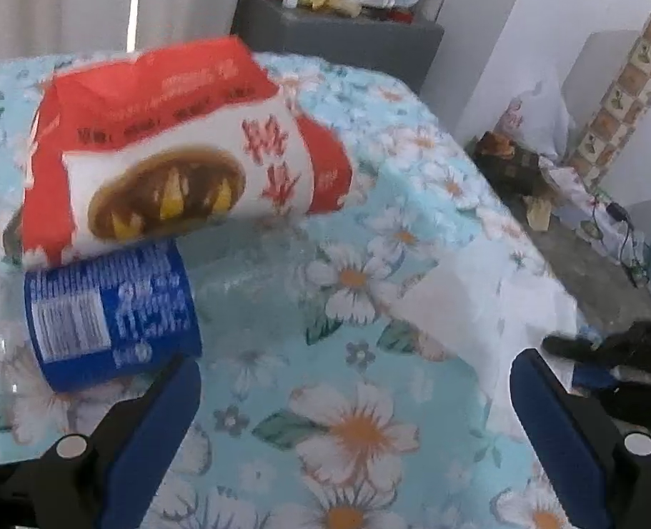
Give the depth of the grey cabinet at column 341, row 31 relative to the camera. Roughly 97.5 centimeters from the viewpoint.
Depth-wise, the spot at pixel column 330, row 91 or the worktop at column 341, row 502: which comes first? The worktop at column 341, row 502, I think.
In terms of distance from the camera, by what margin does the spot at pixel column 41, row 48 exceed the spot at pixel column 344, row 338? 57.4 centimeters farther.
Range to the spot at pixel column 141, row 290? The depth is 18.1 centimeters.
